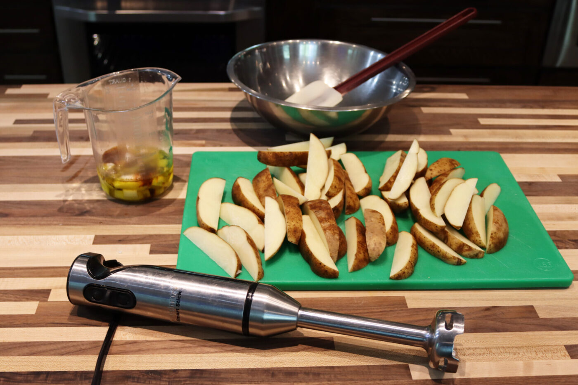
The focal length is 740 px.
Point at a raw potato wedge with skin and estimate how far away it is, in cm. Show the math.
Location: (285, 158)
Opposite edges: (257, 158), (328, 157)
Size in pixels = sqrt((328 - 257)**2 + (158 - 157)**2) = 71 px
True size ~ 8.9 cm
Distance from the camera = focal length * true size / size in pixels = 740 * 8.9 / 71 = 92.8 cm
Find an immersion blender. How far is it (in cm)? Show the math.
Location: (240, 307)
Opposite edges: (69, 278), (451, 342)
Size in pixels = sqrt((451 - 69)**2 + (342 - 278)**2) = 387 px
True size ~ 37.6 cm
Distance from the camera = focal length * true size / size in pixels = 740 * 37.6 / 387 = 71.9 cm
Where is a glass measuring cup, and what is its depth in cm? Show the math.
Location: (125, 129)
Opposite edges: (107, 74), (147, 198)
Size in pixels = sqrt((147 - 107)**2 + (198 - 74)**2) = 130 px
True size ~ 15.6 cm
Distance from the camera = focal length * true size / size in pixels = 740 * 15.6 / 130 = 88.8 cm
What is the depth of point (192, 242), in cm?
83.0
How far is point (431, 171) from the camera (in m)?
0.939
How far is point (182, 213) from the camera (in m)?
0.886
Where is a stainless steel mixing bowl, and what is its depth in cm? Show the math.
Location: (308, 67)
Opposite edges: (228, 74), (408, 93)
Size in pixels = sqrt((408 - 228)**2 + (93 - 74)**2) = 181 px
True size ~ 27.3 cm
Distance from the camera = focal length * true size / size in pixels = 740 * 27.3 / 181 = 111.6 cm
